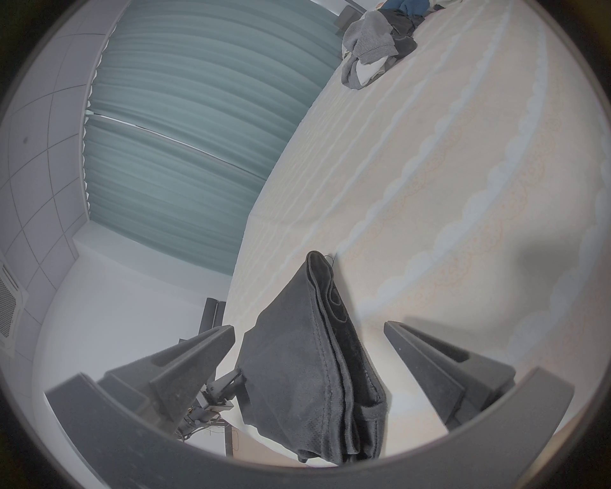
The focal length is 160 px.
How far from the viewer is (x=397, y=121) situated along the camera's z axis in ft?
0.527

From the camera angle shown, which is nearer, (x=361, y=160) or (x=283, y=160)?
(x=361, y=160)

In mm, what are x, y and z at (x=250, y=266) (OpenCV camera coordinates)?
(-199, 79, 583)

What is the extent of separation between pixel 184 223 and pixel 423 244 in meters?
2.260

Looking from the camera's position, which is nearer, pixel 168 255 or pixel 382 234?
pixel 382 234

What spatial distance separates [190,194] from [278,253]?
68.70 inches

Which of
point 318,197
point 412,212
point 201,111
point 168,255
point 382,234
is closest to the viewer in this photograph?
point 412,212

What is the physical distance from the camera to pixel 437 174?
105mm

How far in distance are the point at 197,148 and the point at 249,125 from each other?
1.791 ft

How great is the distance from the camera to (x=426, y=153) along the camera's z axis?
0.386 ft

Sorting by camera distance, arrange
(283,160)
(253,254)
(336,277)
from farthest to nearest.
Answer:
(283,160) → (253,254) → (336,277)

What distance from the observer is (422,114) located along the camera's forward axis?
12.7 cm

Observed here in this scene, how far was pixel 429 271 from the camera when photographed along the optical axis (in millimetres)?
94

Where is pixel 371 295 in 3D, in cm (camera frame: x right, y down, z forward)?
(5.5, 4.2, 12.8)

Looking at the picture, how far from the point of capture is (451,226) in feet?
0.288

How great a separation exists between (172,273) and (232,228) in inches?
44.41

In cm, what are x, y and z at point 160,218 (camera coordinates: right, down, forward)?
(-180.3, -32.4, 162.4)

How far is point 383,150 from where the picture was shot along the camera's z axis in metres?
0.172

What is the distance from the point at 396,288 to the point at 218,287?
99.03 inches

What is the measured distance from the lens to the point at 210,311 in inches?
75.57

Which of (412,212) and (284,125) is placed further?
(284,125)

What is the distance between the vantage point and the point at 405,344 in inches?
2.55

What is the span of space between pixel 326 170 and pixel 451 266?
267mm
